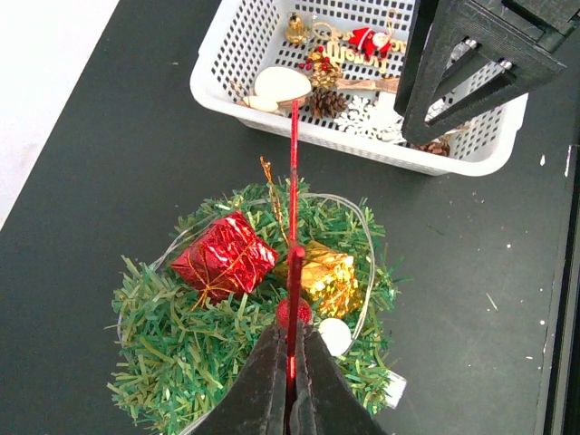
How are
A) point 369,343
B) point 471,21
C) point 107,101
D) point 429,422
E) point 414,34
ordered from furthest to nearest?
point 107,101, point 429,422, point 414,34, point 369,343, point 471,21

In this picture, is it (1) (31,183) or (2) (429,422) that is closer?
(2) (429,422)

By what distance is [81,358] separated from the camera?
43.3 cm

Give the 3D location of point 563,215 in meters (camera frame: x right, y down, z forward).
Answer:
(0.330, -0.006, 0.427)

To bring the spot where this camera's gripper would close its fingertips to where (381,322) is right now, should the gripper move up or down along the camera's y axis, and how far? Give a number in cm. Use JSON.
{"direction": "down", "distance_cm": 8.5}

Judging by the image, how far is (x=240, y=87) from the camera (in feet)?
1.556

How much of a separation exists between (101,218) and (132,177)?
2.73 inches

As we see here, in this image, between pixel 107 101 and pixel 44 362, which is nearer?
pixel 44 362

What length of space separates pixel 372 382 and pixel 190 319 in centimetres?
9.3

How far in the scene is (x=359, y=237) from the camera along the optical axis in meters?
0.209

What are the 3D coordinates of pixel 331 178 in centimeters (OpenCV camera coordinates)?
(5.2, -5.5, 46.4)

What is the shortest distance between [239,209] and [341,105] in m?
0.329

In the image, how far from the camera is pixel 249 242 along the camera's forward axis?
170mm

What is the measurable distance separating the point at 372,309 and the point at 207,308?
8.9 centimetres

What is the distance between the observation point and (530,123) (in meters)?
0.460

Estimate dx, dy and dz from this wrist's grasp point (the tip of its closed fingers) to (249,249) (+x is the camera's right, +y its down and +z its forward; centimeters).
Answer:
(-2.0, -1.9, 7.2)

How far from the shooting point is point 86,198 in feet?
1.602

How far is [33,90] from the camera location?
480mm

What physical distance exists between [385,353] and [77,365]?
37.0cm

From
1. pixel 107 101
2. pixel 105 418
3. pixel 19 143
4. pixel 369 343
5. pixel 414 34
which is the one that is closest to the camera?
pixel 369 343

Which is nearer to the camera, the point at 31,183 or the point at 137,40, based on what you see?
the point at 31,183

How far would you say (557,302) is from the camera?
1.323 feet

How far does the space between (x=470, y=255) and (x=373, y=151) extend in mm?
183

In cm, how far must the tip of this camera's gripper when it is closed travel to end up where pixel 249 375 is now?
3.2

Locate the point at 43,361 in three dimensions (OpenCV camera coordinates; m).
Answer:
(-0.306, 0.174, 0.436)

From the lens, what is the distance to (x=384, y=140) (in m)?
0.450

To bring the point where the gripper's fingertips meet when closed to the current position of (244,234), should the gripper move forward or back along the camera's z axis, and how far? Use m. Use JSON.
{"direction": "forward", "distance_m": 0.074}
